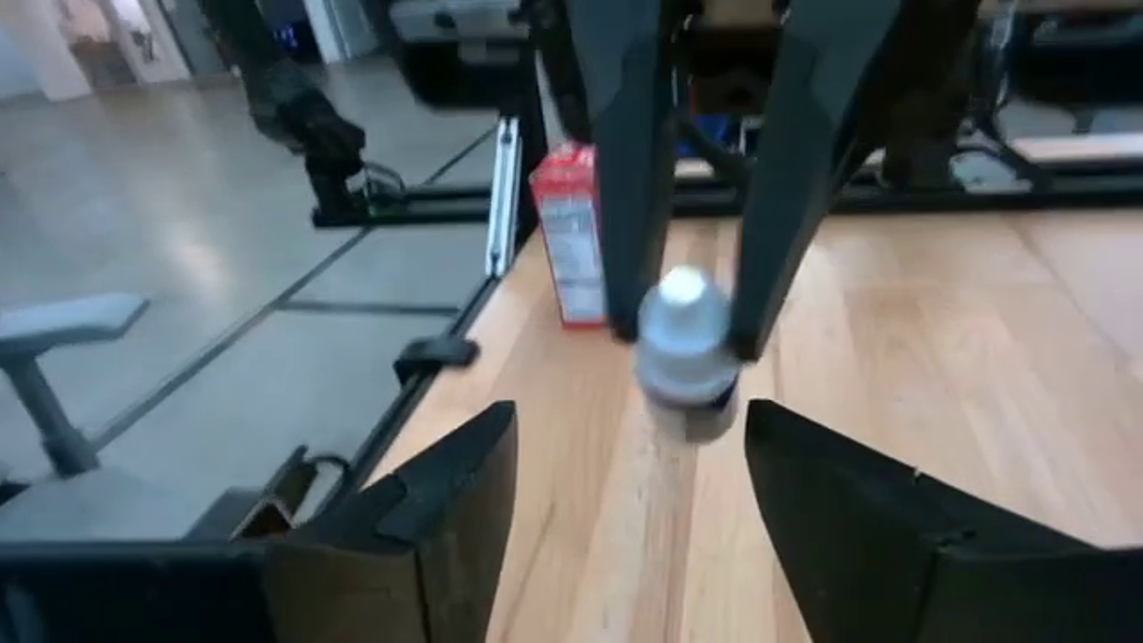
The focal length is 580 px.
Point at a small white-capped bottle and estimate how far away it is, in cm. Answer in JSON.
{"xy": [688, 368], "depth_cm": 8.5}
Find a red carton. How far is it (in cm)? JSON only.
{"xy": [565, 193], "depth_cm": 37.3}
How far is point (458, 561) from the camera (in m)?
0.070
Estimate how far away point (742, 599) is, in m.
0.246
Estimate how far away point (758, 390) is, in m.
0.353
